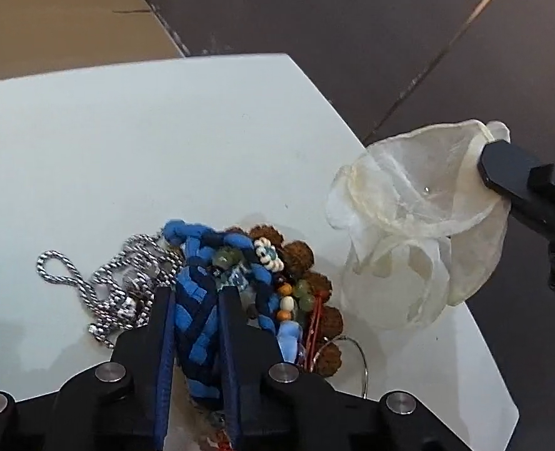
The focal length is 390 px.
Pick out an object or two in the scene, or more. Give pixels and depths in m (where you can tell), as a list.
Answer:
- blue braided bracelet (197, 326)
- white table (65, 170): 0.160 m
- silver chain (97, 289)

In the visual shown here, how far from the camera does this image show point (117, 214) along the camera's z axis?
0.541ft

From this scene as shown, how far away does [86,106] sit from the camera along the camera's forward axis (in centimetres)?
18.4

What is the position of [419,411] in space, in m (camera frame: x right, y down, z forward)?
(0.034, 0.042, 0.077)

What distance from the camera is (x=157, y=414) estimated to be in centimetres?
7.1

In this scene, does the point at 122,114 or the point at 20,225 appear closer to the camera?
the point at 20,225

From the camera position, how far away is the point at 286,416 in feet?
0.249

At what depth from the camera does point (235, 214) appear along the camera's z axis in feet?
0.658

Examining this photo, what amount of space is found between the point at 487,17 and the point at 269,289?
0.556 m

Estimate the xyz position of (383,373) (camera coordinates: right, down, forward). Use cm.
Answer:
(6.2, 8.1, 20.0)

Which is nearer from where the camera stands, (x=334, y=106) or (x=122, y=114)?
(x=122, y=114)

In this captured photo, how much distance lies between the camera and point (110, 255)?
0.506 ft

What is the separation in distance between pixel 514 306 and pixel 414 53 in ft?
1.450

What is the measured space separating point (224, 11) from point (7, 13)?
0.601 meters

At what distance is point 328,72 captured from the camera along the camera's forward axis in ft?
2.275

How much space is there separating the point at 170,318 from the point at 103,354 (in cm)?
4.9

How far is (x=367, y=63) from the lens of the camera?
63.0cm

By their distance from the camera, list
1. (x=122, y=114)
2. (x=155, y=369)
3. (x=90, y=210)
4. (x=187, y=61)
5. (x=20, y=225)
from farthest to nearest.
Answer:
(x=187, y=61)
(x=122, y=114)
(x=90, y=210)
(x=20, y=225)
(x=155, y=369)
